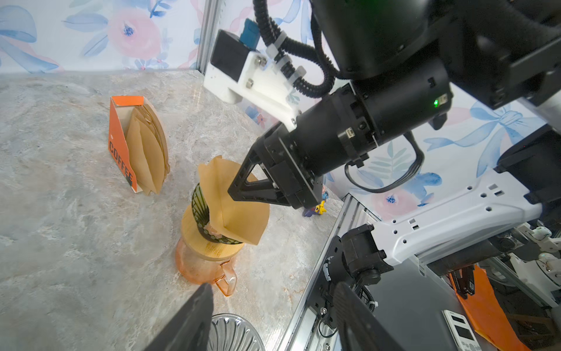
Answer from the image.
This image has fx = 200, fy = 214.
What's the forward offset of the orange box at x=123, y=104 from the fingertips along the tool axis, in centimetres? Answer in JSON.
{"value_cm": 30.5}
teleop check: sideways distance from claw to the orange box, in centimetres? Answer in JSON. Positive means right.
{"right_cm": -26.2}
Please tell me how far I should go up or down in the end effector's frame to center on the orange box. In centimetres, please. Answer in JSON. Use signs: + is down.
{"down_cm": -4.4}
